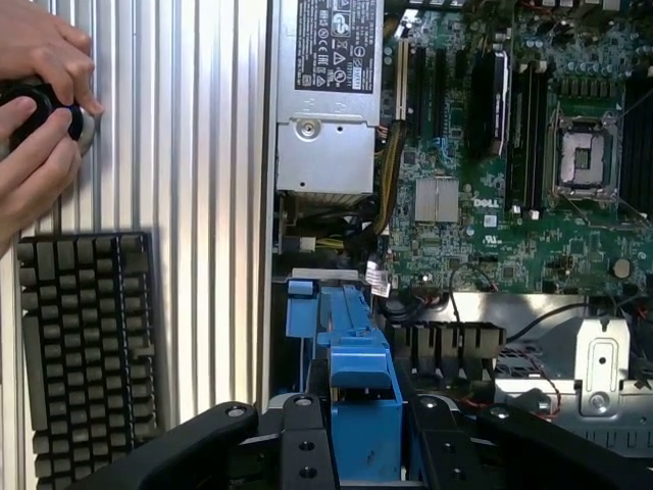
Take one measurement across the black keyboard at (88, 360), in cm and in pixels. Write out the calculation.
True size ≈ 12.0 cm
Opposite edges: (26, 364), (154, 357)
Size in the image = √((154 − 26)² + (364 − 357)²) = 128 px
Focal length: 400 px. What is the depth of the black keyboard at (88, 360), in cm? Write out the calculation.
Distance from the camera = focal length × true size / size in the image = 400 × 12.0 / 128 = 37.5 cm
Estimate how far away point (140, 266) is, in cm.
40.2
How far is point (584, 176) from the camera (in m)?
0.417
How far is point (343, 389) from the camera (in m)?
0.118
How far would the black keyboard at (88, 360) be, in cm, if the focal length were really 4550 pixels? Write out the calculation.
Distance from the camera = focal length × true size / size in the image = 4550 × 12.0 / 128 = 426.6 cm
